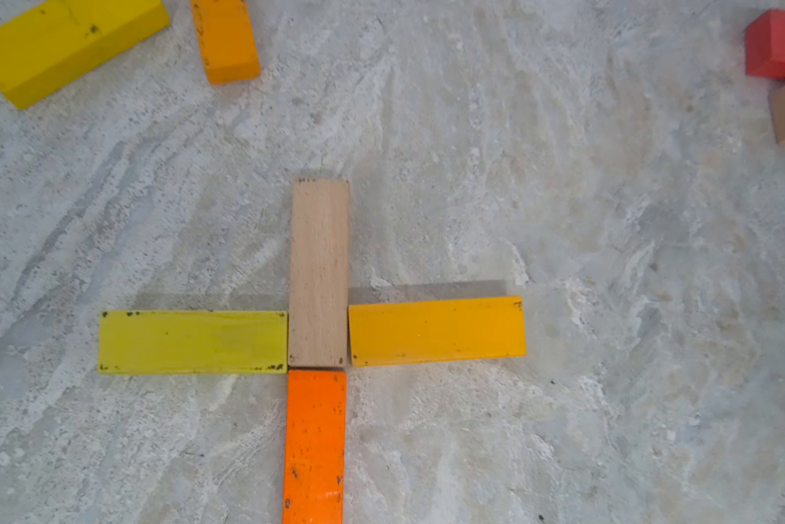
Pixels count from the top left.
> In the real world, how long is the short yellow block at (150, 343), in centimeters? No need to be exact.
9
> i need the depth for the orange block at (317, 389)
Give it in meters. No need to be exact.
0.20
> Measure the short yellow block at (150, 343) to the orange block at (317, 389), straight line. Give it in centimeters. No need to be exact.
8
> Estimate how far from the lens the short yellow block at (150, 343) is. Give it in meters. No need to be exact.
0.20
